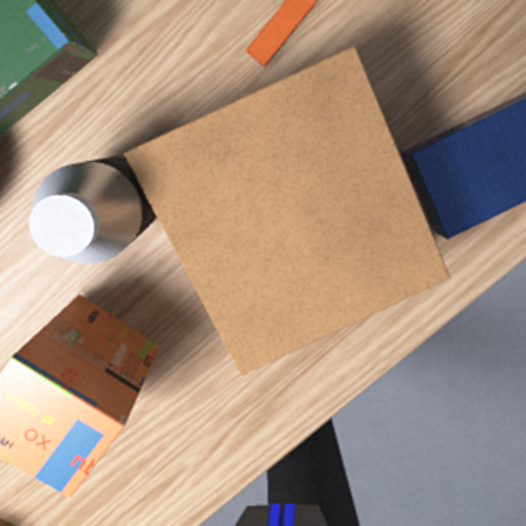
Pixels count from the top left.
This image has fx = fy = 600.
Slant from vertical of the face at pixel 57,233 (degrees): 90
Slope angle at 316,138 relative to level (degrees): 0
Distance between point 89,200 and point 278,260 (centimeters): 11.0
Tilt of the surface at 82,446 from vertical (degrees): 90
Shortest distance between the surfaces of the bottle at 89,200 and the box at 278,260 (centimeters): 0.5
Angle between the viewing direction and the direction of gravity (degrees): 12
